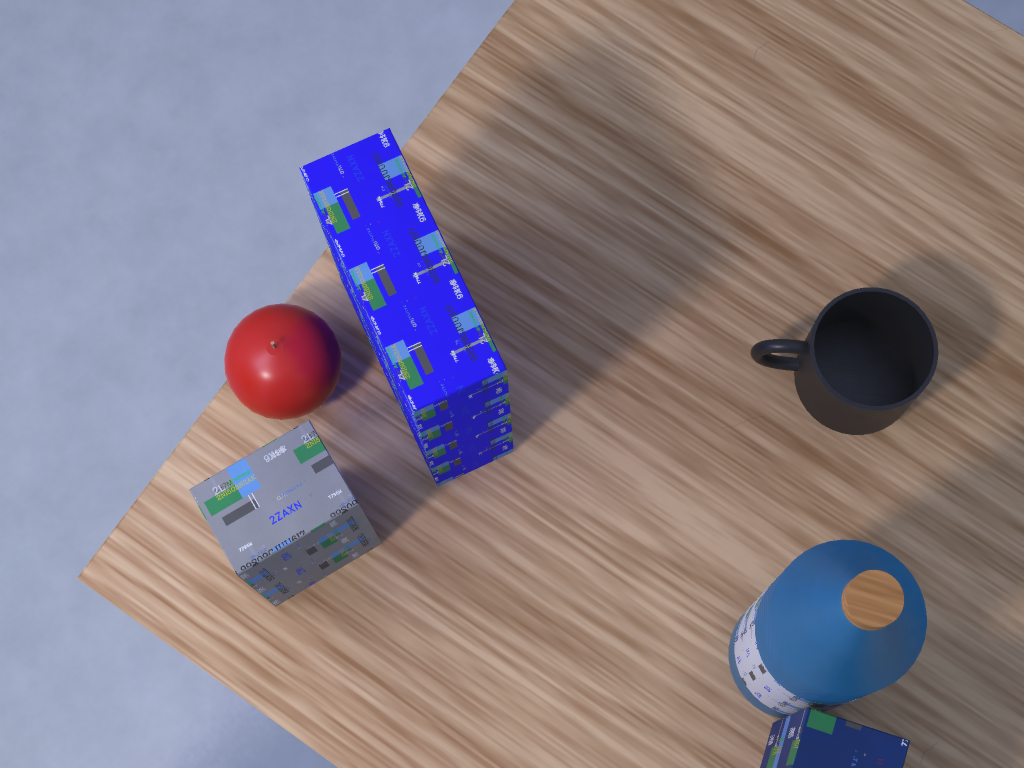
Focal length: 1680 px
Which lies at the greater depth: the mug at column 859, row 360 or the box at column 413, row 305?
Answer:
mug
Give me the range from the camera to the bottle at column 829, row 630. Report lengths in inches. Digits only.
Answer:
36.0
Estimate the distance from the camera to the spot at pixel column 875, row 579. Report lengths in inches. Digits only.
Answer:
34.7
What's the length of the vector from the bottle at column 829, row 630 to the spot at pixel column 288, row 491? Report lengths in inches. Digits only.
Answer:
13.8
